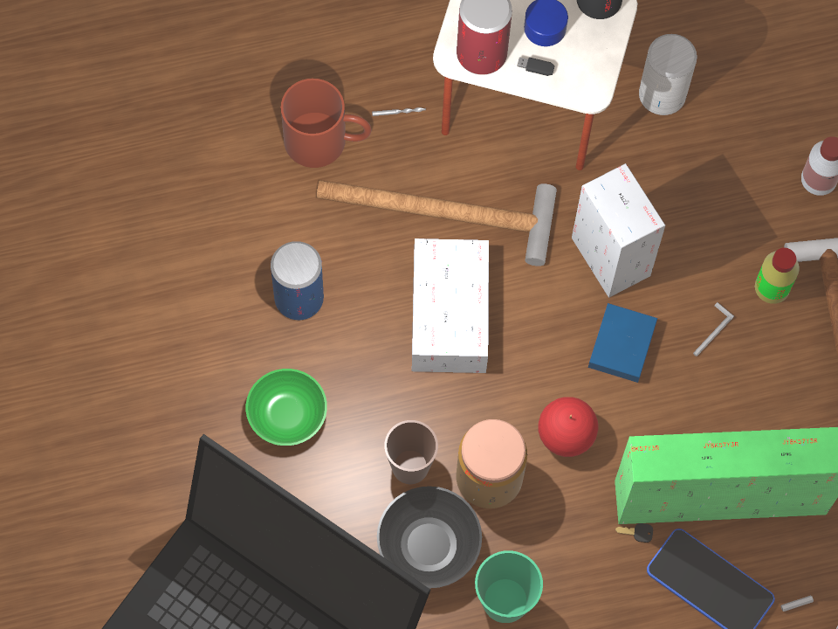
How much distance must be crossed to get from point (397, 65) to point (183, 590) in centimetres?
80.1

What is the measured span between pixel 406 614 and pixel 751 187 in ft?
2.627

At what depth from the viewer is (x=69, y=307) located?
120.29 inches

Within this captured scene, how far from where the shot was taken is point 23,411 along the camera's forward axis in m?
3.002

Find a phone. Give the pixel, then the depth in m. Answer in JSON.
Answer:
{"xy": [710, 583], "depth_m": 2.926}

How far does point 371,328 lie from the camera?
10.010 feet

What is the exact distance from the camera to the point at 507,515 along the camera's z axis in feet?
9.717

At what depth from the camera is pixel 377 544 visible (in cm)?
290.3

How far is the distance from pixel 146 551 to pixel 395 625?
356 millimetres

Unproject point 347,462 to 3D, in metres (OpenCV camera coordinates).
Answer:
(-0.093, 0.193, 2.984)

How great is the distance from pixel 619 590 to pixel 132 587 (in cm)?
62.2

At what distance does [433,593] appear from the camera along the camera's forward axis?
2.923 metres

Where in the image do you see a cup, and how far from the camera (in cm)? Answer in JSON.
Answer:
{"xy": [410, 450], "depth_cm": 298.6}

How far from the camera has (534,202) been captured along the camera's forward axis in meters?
3.105

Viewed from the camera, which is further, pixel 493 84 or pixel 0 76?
pixel 0 76

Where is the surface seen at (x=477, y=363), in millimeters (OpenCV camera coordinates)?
(76, 65, 2997)

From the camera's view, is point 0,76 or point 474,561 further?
point 0,76

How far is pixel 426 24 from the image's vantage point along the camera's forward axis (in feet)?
10.551
